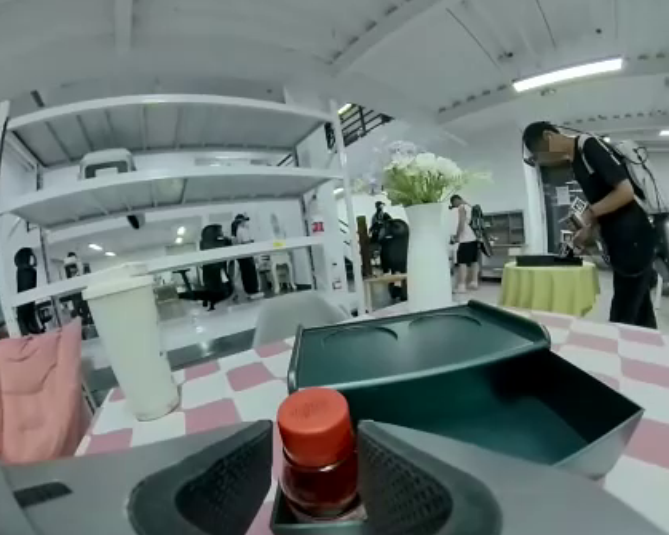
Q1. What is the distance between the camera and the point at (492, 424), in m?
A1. 0.174 metres

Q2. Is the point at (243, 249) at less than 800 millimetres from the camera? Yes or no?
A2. no

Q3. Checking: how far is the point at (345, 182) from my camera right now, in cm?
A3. 166.1 centimetres

